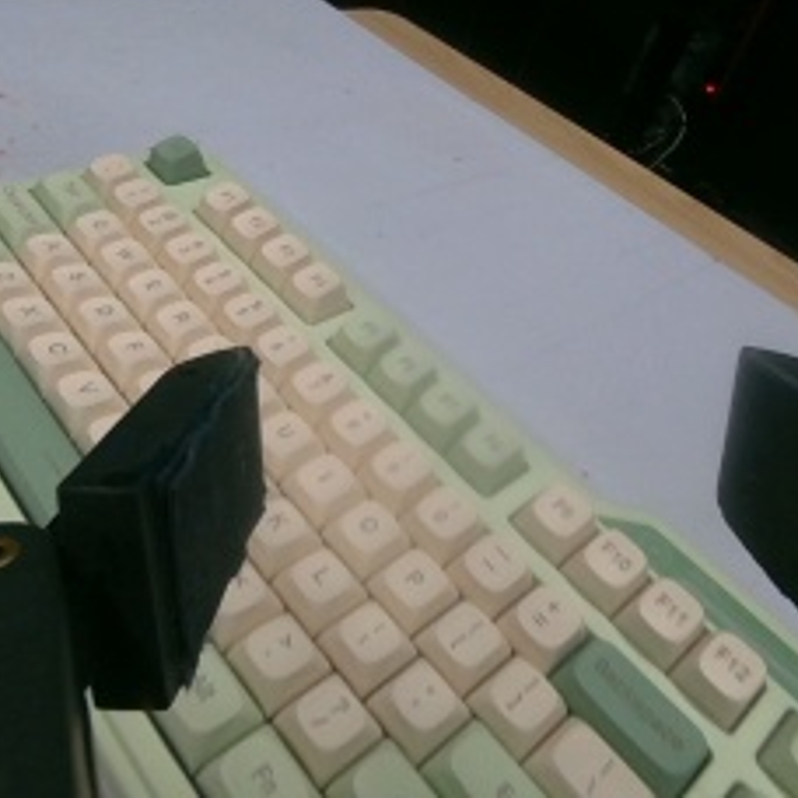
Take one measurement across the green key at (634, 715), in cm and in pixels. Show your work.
Actual span ≈ 1.7 cm
Edge pixels: (610, 740), (659, 691)
Apparent span = √((659 − 610)² + (740 − 691)²) = 69 px
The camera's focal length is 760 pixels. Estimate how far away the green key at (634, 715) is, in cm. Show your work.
Distance from the camera = focal length × actual span / apparent span = 760 × 1.7 / 69 = 18.7 cm
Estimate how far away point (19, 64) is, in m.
0.397
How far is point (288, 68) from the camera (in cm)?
47.5
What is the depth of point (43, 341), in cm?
22.1
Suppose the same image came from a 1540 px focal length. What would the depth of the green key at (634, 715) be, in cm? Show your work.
Distance from the camera = focal length × actual span / apparent span = 1540 × 1.7 / 69 = 37.9 cm
